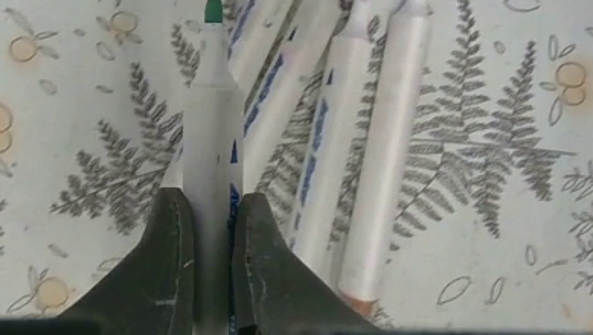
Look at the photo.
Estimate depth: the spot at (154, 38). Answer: 20.3 cm
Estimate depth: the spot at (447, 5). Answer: 20.7 cm
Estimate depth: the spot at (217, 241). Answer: 11.7 cm
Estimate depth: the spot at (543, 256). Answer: 21.8 cm
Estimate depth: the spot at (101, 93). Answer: 20.4 cm
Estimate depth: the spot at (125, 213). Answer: 20.9 cm
